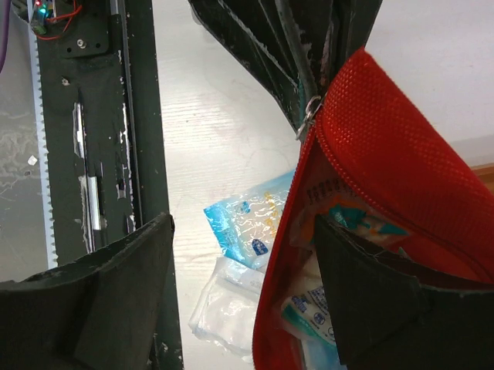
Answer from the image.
1. How far should the hand move laterally to line up with the red pouch at [369, 136]?
A) left by 1.3 inches
B) right by 1.3 inches
B
2. Going 3.1 inches along the direction the fingers point: short of the packet at [244, 220] still?
A) Yes
B) No
A
3. What's the fingertip-to-target distance if the target is the zip slider at [314, 103]?
A) 5.5 inches
B) 10.7 inches
C) 2.8 inches
D) 1.4 inches
C
4. From this vantage point, how far off is the red pouch at [369, 136]?
A) 12.2 inches
B) 4.7 inches
C) 2.9 inches
D) 7.6 inches
C
